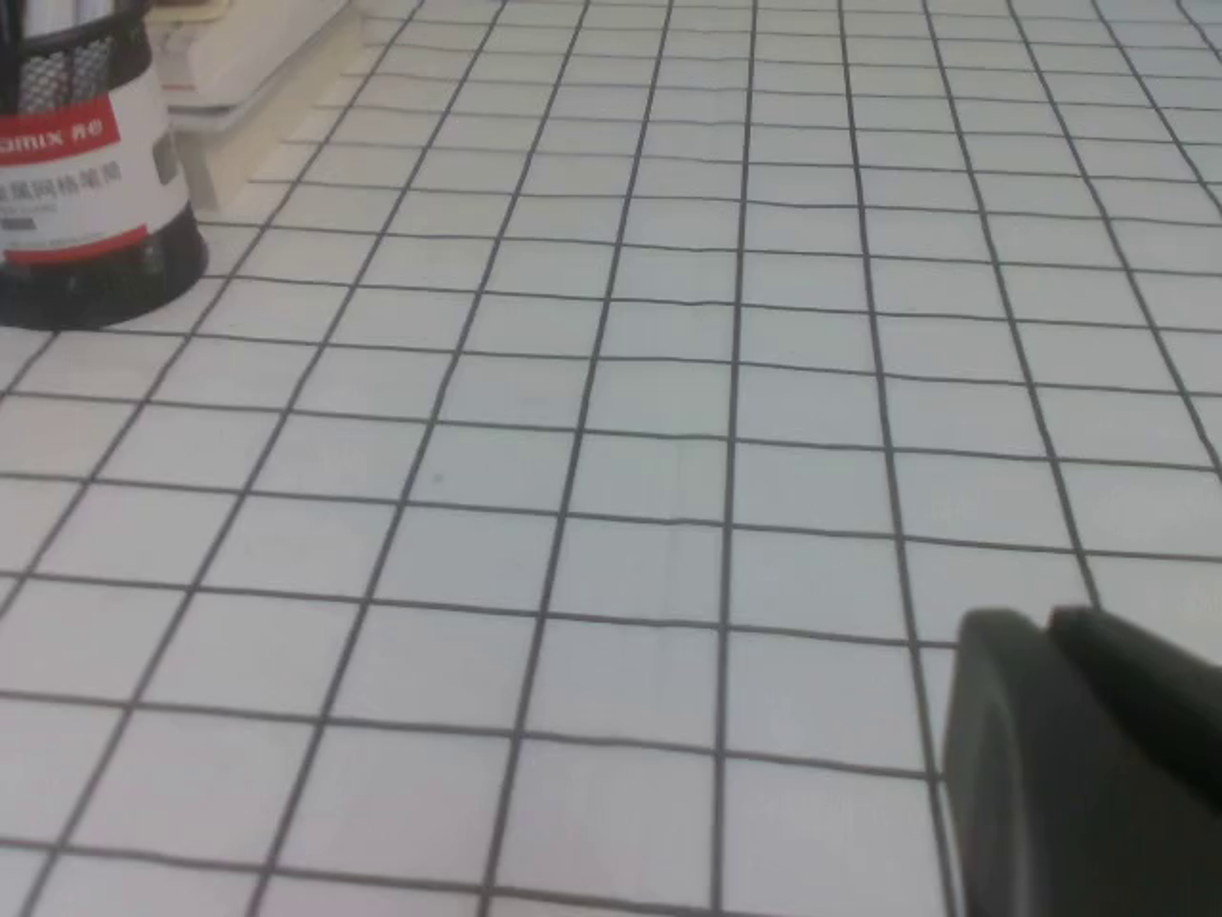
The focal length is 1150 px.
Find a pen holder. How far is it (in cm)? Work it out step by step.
Pixel: (100, 234)
Edges: (44, 37), (111, 322)
Size in the image = sqrt((111 - 44)**2 + (322 - 37)**2) = 293 px
Physical size ~ 9.9 cm
Distance from the camera = focal length * physical size / size in the image = 1150 * 9.9 / 293 = 38.9 cm
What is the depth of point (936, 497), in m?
0.341
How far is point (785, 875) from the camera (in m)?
0.248
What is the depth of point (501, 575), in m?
0.319
